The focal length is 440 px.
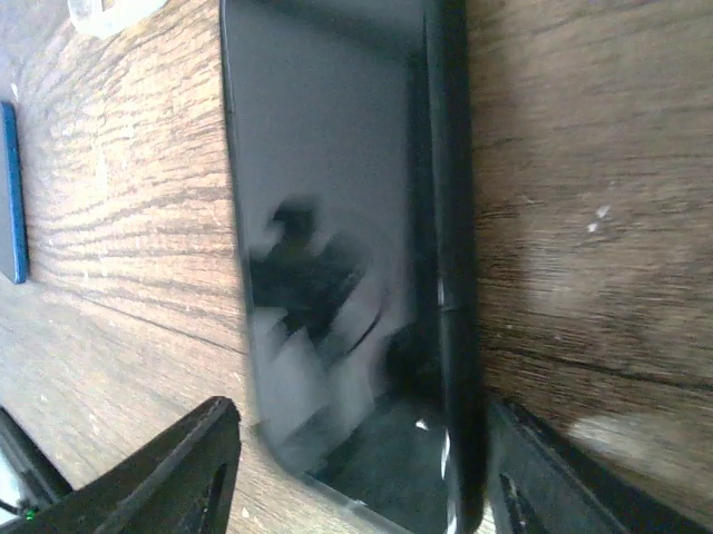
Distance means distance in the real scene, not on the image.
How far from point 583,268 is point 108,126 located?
0.739 ft

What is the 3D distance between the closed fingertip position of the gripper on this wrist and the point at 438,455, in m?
0.018

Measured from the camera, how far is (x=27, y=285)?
38.0cm

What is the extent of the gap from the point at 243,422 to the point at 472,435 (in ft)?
0.356

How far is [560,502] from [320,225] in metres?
0.075

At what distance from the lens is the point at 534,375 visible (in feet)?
0.298

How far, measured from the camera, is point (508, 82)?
86 mm

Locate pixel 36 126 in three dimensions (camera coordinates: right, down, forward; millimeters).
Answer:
(-219, -97, 295)

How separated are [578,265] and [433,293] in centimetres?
2.8

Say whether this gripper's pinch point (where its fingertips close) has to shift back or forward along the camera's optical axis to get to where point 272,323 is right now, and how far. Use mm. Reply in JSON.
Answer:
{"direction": "forward", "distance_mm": 33}

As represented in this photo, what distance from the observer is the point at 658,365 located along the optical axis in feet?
0.248

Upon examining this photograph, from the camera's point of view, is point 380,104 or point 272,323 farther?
point 272,323

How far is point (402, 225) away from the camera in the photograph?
0.093m

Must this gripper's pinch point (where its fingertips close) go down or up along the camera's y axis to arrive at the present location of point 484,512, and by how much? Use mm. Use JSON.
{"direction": "down", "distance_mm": 23}

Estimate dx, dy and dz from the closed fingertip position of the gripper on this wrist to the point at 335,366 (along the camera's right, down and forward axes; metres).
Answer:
(-0.006, -0.009, 0.018)

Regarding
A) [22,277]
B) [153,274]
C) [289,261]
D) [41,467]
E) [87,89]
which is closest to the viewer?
[289,261]

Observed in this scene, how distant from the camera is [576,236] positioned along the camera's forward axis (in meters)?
0.082

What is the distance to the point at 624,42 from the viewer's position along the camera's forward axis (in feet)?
0.237

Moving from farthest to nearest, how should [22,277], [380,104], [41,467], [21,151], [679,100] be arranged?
[41,467] > [22,277] > [21,151] > [380,104] > [679,100]

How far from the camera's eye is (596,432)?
0.276 ft

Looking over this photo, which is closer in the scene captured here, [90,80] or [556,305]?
[556,305]

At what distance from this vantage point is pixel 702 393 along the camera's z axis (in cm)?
7.2

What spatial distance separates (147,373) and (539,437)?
0.696ft

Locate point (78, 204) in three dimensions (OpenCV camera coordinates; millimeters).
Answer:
(-168, -38, 262)

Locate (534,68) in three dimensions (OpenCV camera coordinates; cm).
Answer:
(3.4, -3.8, 8.2)

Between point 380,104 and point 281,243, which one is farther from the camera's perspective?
point 281,243

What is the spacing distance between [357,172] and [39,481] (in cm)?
52.5
